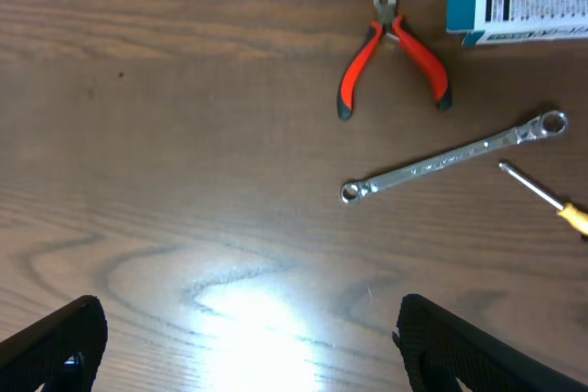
Prompt: Could you tell me how far to the left or right the yellow-handled screwdriver seen at (553, 201) is from the fingers?
Response: 22.6 cm right

Prompt: Could you tell me how far to the left or right the silver wrench seen at (450, 159) is from the fingers?
Response: 15.9 cm right

Prompt: Could you tell me how far to the left or right the blue-and-white box seen at (521, 16) is from the fingers?
Response: 19.2 cm right

Prompt: What depth would a depth sensor at the camera report for the yellow-handled screwdriver seen at (553, 201)?
Response: About 25.8 cm

Prompt: What is the depth value of the silver wrench seen at (450, 159)?
Response: About 27.5 cm

